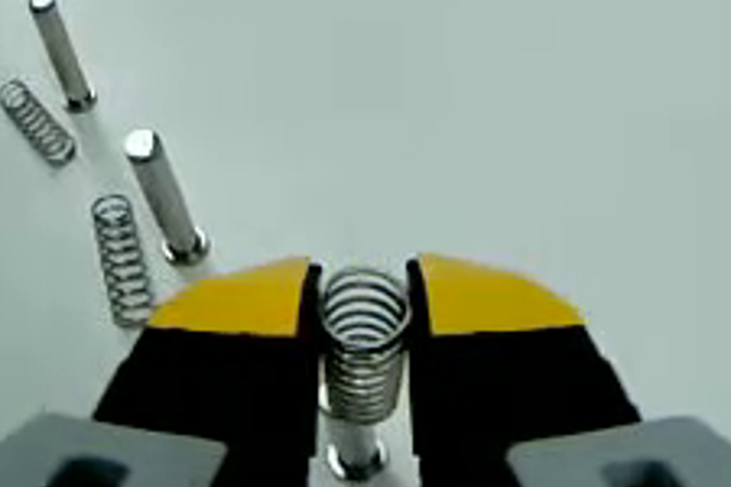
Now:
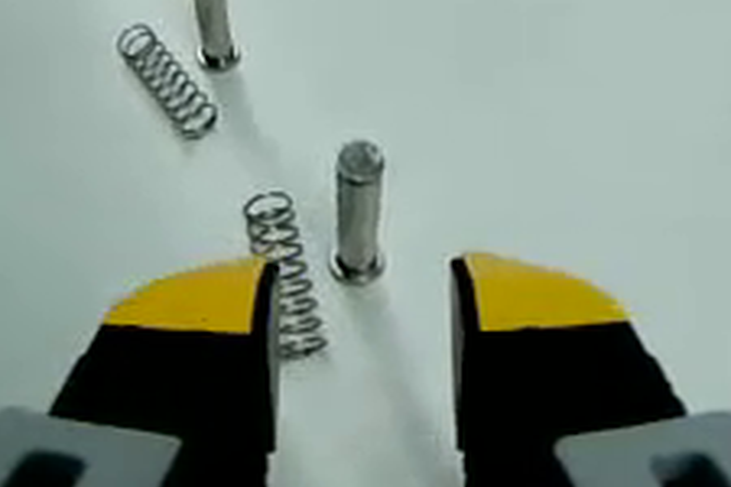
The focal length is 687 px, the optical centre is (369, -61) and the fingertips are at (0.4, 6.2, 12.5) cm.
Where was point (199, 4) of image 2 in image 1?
[52, 55]
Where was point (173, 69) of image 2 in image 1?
[42, 114]
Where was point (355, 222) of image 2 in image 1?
[164, 202]
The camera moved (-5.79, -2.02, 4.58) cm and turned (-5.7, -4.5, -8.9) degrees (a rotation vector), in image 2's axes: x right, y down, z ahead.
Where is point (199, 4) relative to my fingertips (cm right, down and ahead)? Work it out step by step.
Same point in image 1: (52, 55)
Lens distortion: too large to triangulate
Depth by eye ≈ 23.5 cm
Right of the camera = (x − centre x) × depth / focal length = (199 − 369) × 23.5 / 687 = -5.8 cm
Down from the camera = (y − centre y) × depth / focal length = (4 − (-61)) × 23.5 / 687 = 2.2 cm
Offset = (right, down, depth) − fingertips = (-5.8, 2.2, 23.5) − (0.4, 6.2, 12.5) = (-6.2, -4.0, 11.0) cm
Between the fingers? no
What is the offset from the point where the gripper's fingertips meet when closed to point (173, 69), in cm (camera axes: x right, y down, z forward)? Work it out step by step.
Same point in image 1: (42, 114)
Lens distortion: too large to triangulate
Depth by eye ≈ 23.9 cm
Right of the camera ≈ -7.1 cm
Down from the camera ≈ 4.7 cm
Offset = (right, down, depth) − fingertips = (-7.1, 4.7, 23.9) − (0.4, 6.2, 12.5) = (-7.5, -1.5, 11.4) cm
Between the fingers? no
